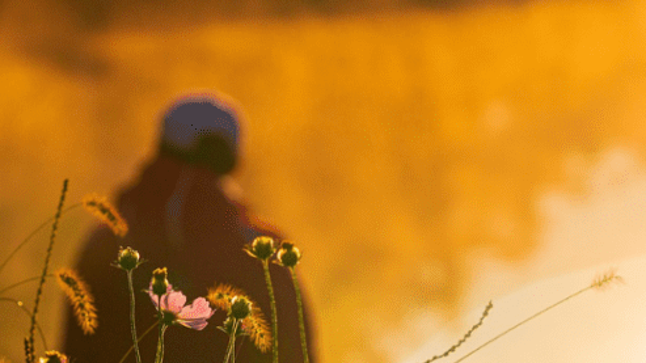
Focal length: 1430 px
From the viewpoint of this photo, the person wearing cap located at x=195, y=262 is 115 inches away.
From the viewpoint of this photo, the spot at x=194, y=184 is 120 inches away.
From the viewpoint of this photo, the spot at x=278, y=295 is 122 inches away.
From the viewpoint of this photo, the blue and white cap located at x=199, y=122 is 122 inches away.
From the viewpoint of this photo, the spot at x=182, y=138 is 121 inches away.
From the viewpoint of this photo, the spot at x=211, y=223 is 116 inches away.
